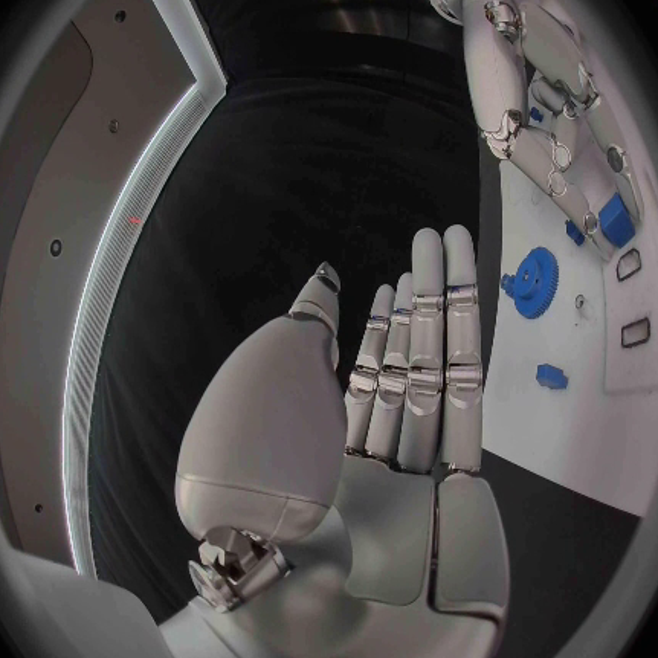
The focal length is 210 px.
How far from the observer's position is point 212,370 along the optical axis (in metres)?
0.61

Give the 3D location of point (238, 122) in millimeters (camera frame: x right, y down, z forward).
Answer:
(-476, -892, 841)

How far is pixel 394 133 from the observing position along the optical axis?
0.66m

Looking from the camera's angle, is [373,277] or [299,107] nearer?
[373,277]

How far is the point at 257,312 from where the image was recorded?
0.62m

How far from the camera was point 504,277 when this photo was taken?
0.641 feet

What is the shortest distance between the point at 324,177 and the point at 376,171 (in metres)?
0.19

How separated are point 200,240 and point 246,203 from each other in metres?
0.22

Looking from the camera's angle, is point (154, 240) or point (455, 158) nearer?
point (455, 158)

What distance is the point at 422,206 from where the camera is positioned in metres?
0.60

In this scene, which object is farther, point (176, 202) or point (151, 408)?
point (176, 202)

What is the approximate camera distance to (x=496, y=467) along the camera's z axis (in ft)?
0.52

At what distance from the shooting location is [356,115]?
714 millimetres

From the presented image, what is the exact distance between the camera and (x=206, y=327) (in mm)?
636

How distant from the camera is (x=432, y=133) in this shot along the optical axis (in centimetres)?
63.6

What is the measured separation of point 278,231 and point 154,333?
2.005 ft

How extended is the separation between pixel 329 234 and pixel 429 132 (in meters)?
0.57

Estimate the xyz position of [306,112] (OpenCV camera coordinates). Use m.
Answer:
(-0.102, -0.814, 0.767)

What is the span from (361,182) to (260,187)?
1.265 ft

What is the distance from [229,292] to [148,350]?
44.6cm

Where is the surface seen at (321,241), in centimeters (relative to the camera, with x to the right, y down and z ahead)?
(-2.4, -22.0, 63.3)
